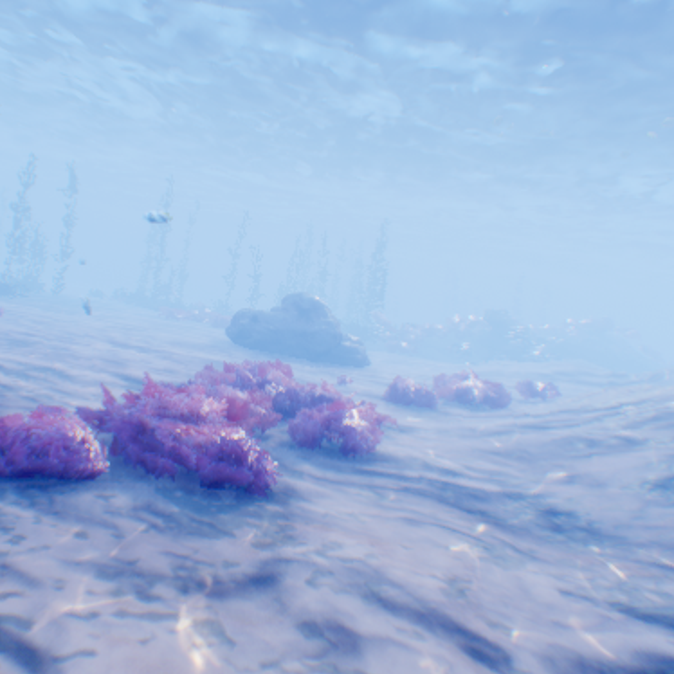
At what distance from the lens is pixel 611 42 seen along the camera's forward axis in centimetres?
2091

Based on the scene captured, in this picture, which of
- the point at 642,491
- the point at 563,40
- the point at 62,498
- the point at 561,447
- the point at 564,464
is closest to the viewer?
the point at 62,498

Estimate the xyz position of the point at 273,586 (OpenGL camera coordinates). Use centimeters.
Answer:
(-43, -155, -373)

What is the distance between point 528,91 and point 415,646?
26.8m

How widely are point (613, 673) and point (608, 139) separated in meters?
32.0

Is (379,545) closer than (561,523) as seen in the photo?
Yes

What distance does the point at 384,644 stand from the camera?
3382 millimetres

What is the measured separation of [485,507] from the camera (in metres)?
6.44

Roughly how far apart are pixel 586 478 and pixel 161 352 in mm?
10298

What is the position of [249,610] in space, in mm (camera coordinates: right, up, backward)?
(-526, -1549, -3397)

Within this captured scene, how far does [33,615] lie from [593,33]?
2360 centimetres

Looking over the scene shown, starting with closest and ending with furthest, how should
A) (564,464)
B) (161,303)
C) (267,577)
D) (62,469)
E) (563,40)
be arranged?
(267,577)
(62,469)
(564,464)
(563,40)
(161,303)

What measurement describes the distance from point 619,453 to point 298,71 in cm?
2354

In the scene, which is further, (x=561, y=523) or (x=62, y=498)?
(x=561, y=523)

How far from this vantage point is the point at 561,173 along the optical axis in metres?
37.8

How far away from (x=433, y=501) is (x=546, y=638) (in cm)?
241

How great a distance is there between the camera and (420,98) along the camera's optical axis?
28.0m

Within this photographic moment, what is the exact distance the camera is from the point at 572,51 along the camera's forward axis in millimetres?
21825

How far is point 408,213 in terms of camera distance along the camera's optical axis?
5840 centimetres

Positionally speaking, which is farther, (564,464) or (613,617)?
(564,464)

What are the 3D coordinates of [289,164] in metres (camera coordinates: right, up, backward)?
(-4.00, 13.82, -44.82)

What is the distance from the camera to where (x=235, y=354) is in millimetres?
17388

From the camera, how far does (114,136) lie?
42.9 m
